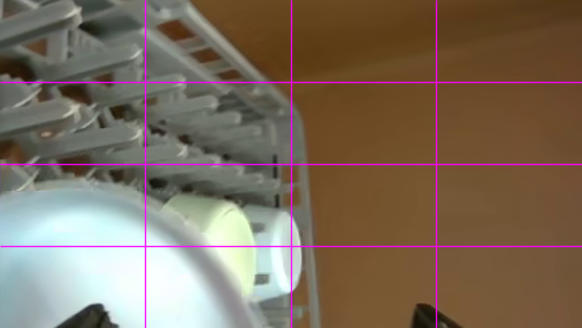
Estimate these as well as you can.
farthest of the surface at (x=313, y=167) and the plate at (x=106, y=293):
the surface at (x=313, y=167)
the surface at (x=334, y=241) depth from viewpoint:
72.2 cm
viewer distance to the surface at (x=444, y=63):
72.0 cm
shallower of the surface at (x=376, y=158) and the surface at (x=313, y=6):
the surface at (x=313, y=6)
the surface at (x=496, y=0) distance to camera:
60.5 cm
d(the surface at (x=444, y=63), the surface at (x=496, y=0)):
13.3 cm
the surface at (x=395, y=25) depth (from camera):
63.9 cm
